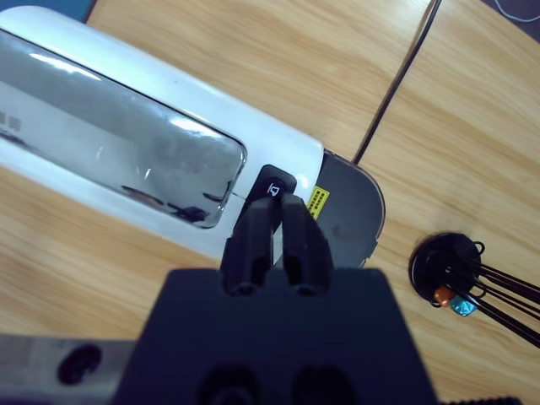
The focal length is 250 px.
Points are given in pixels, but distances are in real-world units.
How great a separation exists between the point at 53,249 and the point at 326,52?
45.6 cm

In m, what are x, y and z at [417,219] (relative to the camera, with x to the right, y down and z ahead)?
(0.207, 0.009, 0.370)

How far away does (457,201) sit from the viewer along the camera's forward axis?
369mm

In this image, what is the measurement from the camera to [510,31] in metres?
0.335

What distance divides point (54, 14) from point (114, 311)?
358 mm

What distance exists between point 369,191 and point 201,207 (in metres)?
0.122

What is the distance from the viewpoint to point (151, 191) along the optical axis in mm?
128

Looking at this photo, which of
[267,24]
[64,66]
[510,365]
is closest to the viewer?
[64,66]

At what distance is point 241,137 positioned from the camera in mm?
130

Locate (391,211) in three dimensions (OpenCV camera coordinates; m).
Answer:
(0.168, -0.003, 0.365)

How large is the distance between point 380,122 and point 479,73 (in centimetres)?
15.8

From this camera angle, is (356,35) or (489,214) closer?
(356,35)

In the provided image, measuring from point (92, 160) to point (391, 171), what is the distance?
0.346m

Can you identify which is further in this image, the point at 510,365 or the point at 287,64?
the point at 510,365

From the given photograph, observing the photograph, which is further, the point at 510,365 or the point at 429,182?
the point at 510,365

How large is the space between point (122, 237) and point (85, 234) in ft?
0.163

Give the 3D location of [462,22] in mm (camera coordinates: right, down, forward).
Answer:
(254, -261, 330)

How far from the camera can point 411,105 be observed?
34.3 centimetres

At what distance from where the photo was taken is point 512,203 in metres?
0.375

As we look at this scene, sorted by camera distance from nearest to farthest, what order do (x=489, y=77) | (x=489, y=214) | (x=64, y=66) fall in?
(x=64, y=66)
(x=489, y=77)
(x=489, y=214)

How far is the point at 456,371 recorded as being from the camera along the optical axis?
41.6 cm

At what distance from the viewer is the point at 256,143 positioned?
0.428ft

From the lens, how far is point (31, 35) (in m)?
0.118
